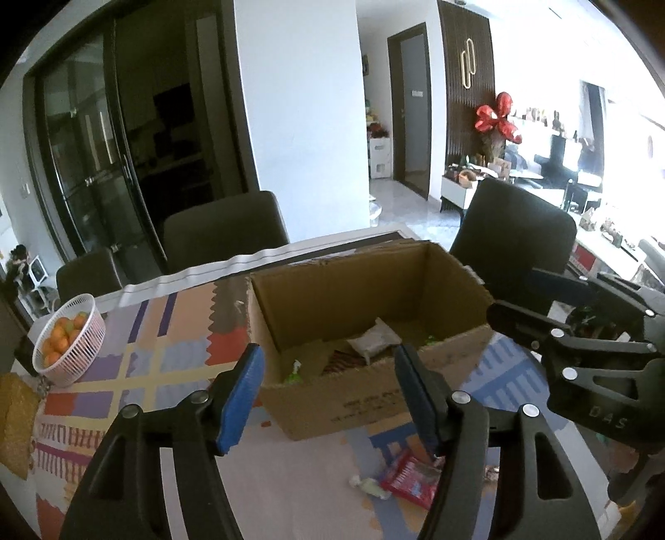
[request] please estimate depth for the spot at pixel (392, 124)
[A] 0.84 metres
[B] 1.56 metres
[C] 2.89 metres
[D] 5.35 metres
[reply] C
[request] please estimate depth for the spot at pixel (371, 104)
[A] 2.21 metres
[B] 3.17 metres
[reply] B
[request] please estimate depth for the spot at pixel (412, 73)
[A] 1.62 metres
[B] 2.30 metres
[reply] B
[request] please estimate depth for the spot at pixel (368, 217)
[A] 1.51 metres
[B] 1.05 metres
[reply] A
[request] please estimate depth for the spot at pixel (387, 436)
[A] 0.26 metres
[B] 0.15 metres
[reply] A
[request] please estimate depth for the spot at pixel (373, 355)
[A] 0.56 metres
[B] 0.33 metres
[C] 0.20 metres
[reply] B
[request] From the spot at pixel (375, 447), how far is the spot at pixel (392, 124)?
[A] 3.60 metres
[B] 14.64 metres
[C] 7.26 metres
[D] 1.78 metres
[reply] A
